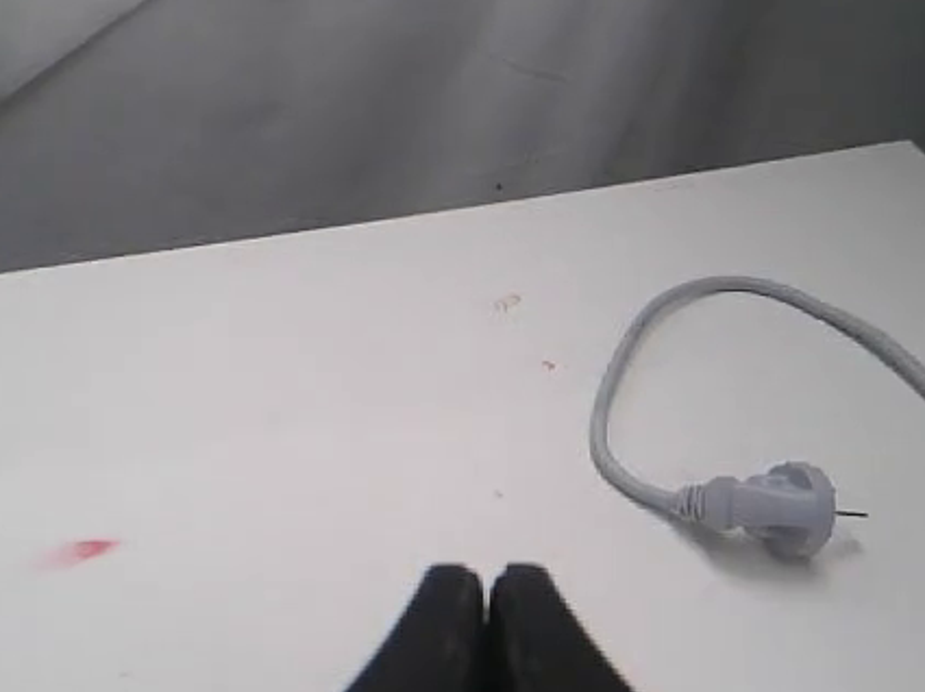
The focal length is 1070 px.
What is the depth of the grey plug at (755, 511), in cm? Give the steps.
True size ≈ 6.2 cm
Edge pixels: (673, 511), (834, 511)
Size in the image = 834 − 673 = 161 px
Depth = focal length × true size / size in the image = 1070 × 6.2 / 161 = 41.2 cm
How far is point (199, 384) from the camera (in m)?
0.555
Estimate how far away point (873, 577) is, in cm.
39.2
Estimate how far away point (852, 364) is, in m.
0.502
